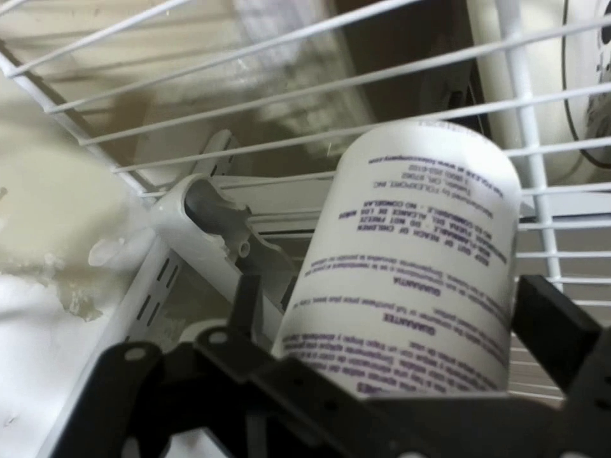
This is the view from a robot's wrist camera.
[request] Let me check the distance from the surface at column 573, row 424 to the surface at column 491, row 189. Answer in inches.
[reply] approx 4.0 in
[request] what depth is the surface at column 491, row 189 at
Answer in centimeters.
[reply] 16.6 cm.
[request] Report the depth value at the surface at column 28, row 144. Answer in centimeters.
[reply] It's 28.4 cm away.
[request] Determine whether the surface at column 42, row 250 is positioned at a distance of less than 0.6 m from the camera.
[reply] Yes
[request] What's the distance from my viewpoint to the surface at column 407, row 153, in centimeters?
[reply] It's 16.9 cm away.
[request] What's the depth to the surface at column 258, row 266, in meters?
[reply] It's roughly 0.303 m from the lens.
